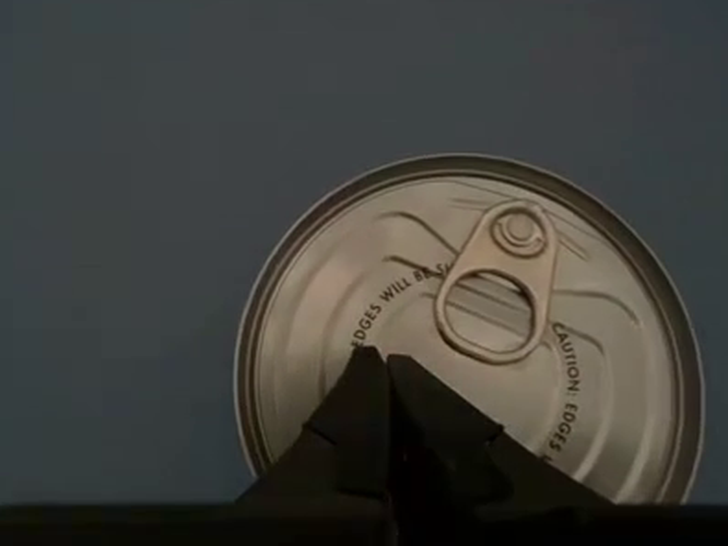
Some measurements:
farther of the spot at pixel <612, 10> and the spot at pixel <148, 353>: The spot at pixel <612, 10>
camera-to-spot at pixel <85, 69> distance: 15.7cm
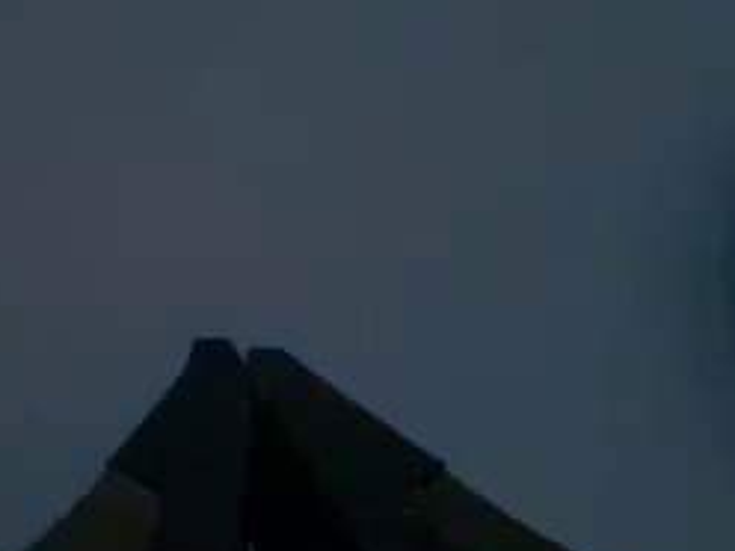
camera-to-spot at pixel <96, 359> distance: 21.3cm
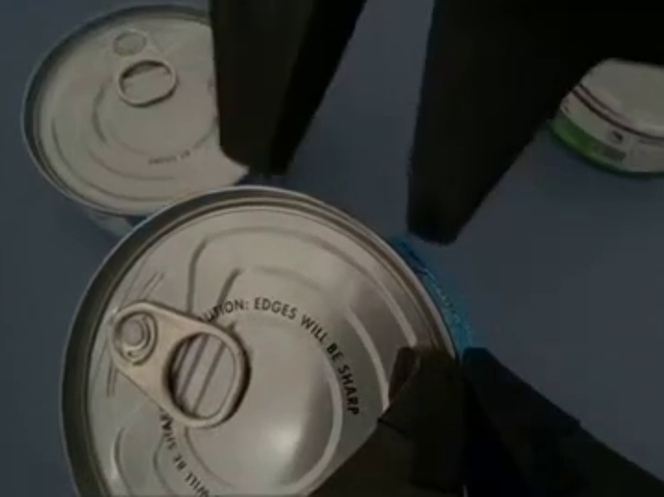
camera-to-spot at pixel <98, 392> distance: 12.8cm
